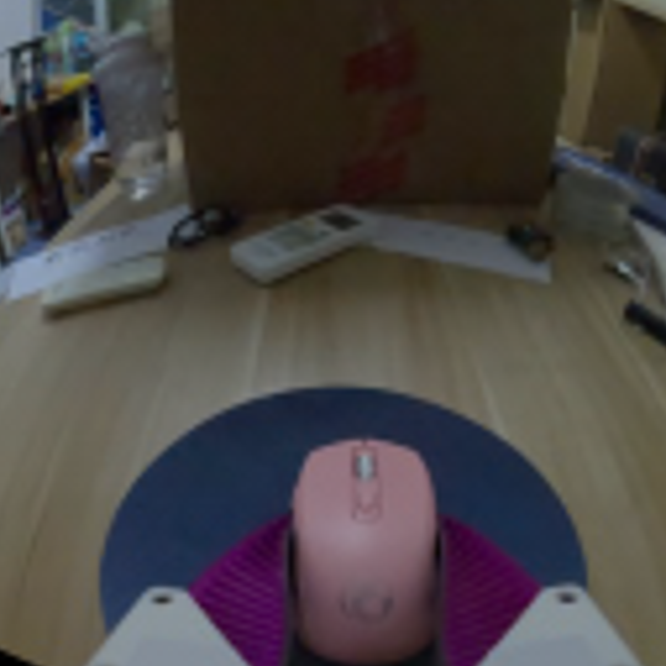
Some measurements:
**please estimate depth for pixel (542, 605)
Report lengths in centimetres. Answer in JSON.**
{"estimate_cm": 9.2}

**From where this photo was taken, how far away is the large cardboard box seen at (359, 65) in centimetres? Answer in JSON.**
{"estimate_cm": 38.2}

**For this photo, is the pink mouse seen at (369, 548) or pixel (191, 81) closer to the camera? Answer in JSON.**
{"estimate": "pink mouse seen at (369, 548)"}

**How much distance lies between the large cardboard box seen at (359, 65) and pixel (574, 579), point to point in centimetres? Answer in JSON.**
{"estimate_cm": 43.5}

